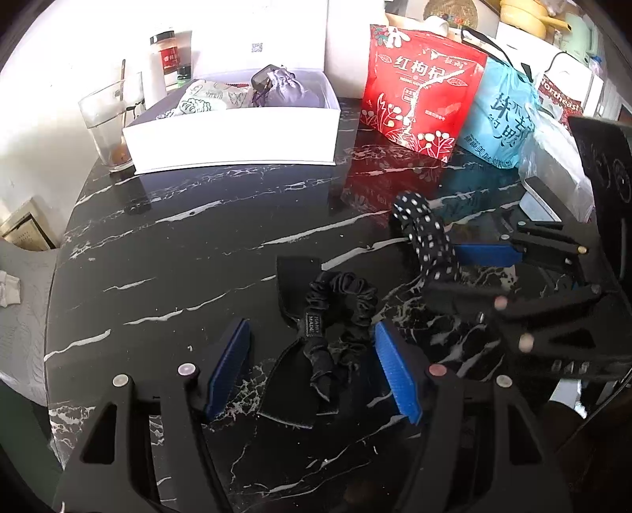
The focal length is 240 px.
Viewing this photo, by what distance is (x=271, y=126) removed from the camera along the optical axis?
0.194 meters

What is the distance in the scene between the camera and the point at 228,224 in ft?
0.566

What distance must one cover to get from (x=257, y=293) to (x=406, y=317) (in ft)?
0.300

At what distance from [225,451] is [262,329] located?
72 millimetres

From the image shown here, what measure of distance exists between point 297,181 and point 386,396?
18.1cm

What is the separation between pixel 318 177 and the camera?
0.706 feet

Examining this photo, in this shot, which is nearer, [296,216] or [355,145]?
[296,216]

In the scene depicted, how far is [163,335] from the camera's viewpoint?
118mm

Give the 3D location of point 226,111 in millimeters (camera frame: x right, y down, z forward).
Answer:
(-76, -126, 177)

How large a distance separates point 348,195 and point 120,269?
0.642 feet

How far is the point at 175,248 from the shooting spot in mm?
156

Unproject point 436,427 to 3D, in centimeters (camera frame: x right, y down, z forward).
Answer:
(3.3, 4.6, 4.6)

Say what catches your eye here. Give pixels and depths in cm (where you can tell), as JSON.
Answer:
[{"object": "clear drinking glass", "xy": [110, 122]}, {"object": "black white-veined marble counter", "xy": [189, 245], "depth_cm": 15.9}, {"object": "open white cardboard box", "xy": [236, 133], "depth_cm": 19.7}, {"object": "red printed foil pouch", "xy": [422, 98], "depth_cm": 22.4}, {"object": "light blue plastic bag", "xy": [502, 118]}]

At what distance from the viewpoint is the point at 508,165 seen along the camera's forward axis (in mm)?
288

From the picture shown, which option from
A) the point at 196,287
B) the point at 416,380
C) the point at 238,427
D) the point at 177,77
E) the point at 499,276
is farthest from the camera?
the point at 177,77

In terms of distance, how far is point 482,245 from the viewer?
5.38 inches

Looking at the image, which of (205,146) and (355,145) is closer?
(205,146)

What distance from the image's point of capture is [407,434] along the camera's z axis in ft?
0.309
